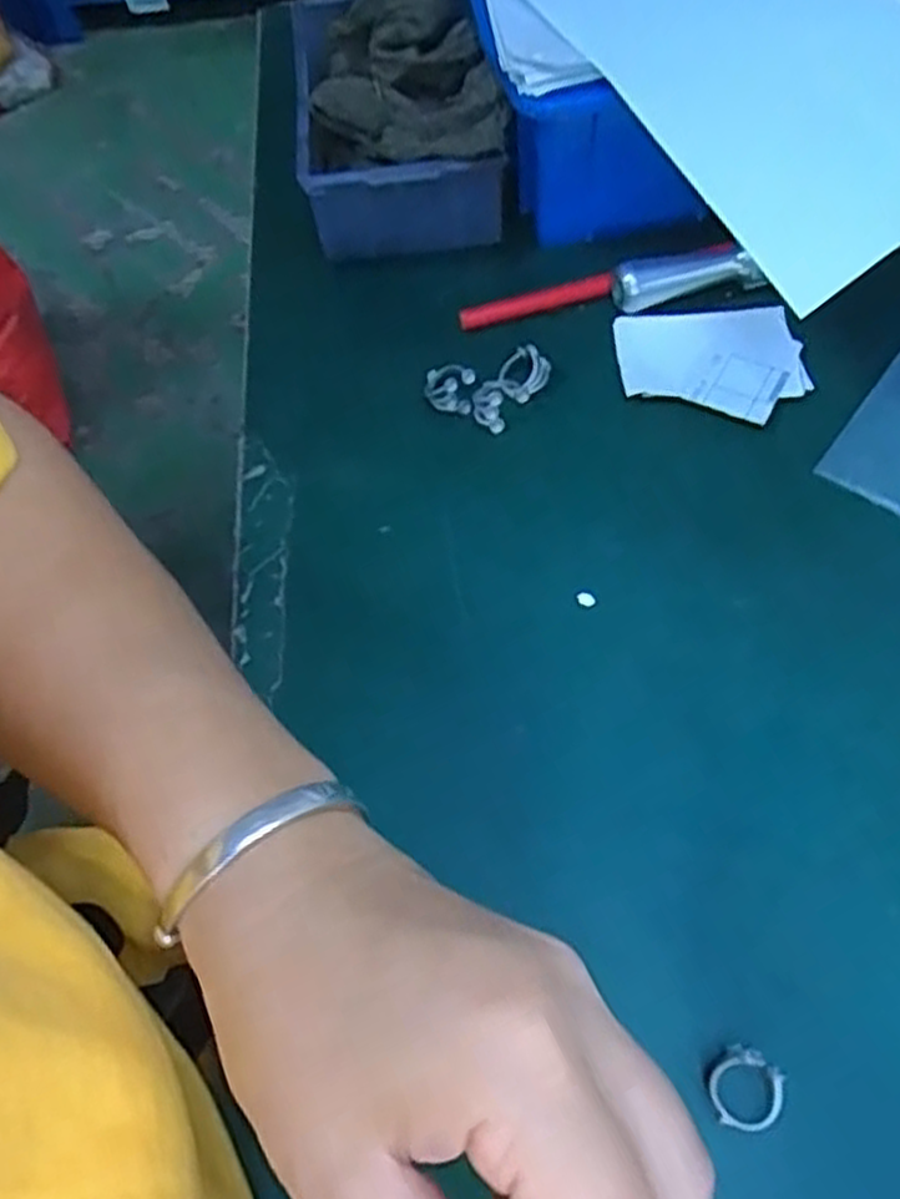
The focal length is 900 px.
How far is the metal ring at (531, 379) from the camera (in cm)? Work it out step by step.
Edge pixels: (504, 395), (544, 355)
Actual span: about 2.5 cm
Span in the image = sqrt((544 - 504)^2 + (395 - 355)^2) = 57 px
Distance = focal length * actual span / span in the image = 900 * 2.5 / 57 = 39.5 cm
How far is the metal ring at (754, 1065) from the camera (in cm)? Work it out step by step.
Edge pixels: (745, 1046), (745, 1134)
Actual span: about 2.7 cm
Span in the image = 1134 - 1046 = 88 px
Distance = focal length * actual span / span in the image = 900 * 2.7 / 88 = 27.6 cm
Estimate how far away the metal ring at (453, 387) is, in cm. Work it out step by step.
Edge pixels: (425, 381), (476, 381)
Actual span: about 2.3 cm
Span in the image = 476 - 425 = 51 px
Distance = focal length * actual span / span in the image = 900 * 2.3 / 51 = 40.6 cm
